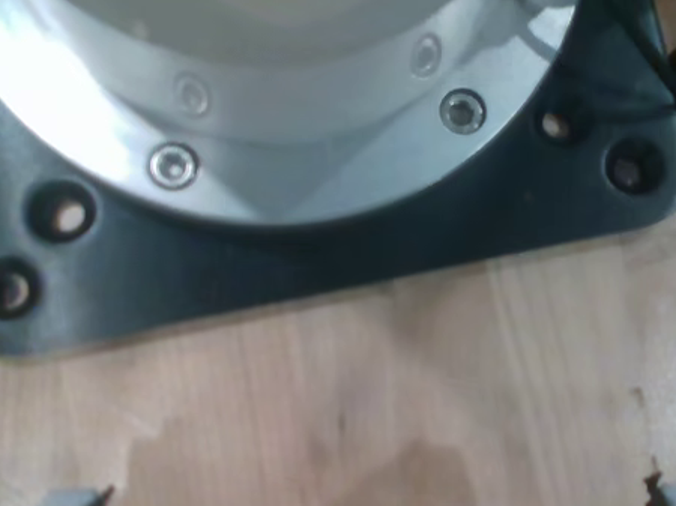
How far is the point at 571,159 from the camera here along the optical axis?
0.601ft

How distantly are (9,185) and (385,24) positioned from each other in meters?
0.110

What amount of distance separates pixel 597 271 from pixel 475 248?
26 millimetres

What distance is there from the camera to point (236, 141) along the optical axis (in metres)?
0.131

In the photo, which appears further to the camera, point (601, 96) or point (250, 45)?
point (601, 96)

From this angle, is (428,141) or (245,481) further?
(245,481)

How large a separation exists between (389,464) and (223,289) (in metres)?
0.047

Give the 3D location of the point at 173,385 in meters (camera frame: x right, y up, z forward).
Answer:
(-0.032, -0.026, 0.179)

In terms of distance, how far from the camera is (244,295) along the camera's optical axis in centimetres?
17.9

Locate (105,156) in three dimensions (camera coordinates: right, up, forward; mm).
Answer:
(-40, 17, 163)

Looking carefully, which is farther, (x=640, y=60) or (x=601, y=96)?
(x=640, y=60)

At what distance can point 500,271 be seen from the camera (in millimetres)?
184

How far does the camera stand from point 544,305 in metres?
0.184

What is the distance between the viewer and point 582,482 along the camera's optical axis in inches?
7.07

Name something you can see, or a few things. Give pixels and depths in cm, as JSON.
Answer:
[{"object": "bench", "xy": [409, 410], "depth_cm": 18.0}]

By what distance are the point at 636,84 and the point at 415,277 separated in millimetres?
60

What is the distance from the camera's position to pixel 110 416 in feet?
0.584

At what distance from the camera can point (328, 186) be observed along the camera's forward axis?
15.7 cm
